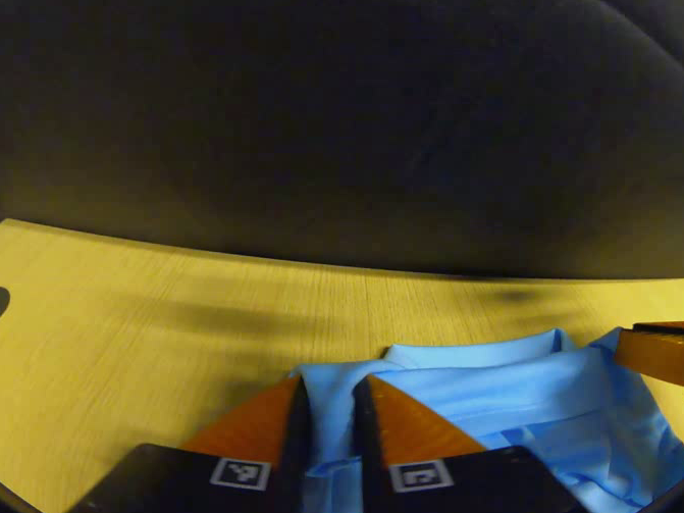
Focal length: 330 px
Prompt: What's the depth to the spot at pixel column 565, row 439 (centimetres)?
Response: 12.8

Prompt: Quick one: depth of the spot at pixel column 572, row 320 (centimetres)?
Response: 23.0

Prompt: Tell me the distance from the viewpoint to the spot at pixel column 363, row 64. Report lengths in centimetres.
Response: 11.7

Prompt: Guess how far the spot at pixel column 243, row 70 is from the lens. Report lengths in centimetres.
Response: 12.0

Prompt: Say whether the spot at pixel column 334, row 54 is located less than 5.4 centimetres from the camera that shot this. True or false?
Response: false

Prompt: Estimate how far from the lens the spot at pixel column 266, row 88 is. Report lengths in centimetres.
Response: 12.9

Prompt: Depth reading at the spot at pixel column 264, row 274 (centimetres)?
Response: 24.1

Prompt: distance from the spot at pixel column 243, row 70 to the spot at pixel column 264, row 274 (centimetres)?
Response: 16.4

